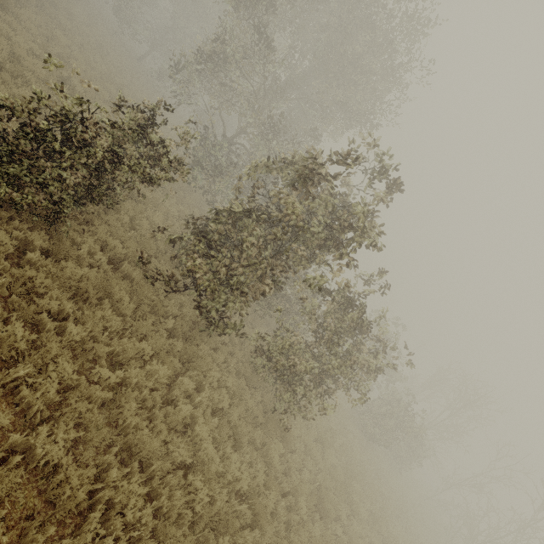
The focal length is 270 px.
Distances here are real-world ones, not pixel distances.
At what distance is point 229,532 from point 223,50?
731 inches

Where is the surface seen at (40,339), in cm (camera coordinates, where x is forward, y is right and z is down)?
(479, -408, 119)

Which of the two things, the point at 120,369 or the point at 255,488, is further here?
the point at 255,488

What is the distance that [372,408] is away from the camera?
21.2 metres

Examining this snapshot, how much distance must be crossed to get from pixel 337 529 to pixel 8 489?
1012 cm

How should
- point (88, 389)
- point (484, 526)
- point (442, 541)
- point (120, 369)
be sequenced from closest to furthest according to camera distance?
point (88, 389)
point (120, 369)
point (442, 541)
point (484, 526)

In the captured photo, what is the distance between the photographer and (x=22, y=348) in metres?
4.22

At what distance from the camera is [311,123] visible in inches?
765

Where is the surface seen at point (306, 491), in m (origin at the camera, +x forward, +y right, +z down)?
(9.01, 1.14, 7.28)

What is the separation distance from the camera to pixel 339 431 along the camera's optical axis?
51.9ft

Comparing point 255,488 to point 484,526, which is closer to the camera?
point 255,488

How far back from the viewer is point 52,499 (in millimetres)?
3881

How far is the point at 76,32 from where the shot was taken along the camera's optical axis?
686 inches

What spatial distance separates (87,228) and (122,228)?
1.73 m

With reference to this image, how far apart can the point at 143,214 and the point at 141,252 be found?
4.42 metres

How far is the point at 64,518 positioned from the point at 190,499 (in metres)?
2.19

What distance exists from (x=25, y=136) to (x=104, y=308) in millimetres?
3642

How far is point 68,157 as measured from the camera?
15.3 feet

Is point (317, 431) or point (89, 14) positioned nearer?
point (317, 431)

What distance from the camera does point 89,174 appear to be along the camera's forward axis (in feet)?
19.6

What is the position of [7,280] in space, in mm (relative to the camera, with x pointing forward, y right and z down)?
(4859, -4730, 159)

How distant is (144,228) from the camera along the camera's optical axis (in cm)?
984

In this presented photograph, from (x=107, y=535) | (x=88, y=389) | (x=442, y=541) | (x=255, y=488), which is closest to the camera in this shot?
(x=107, y=535)
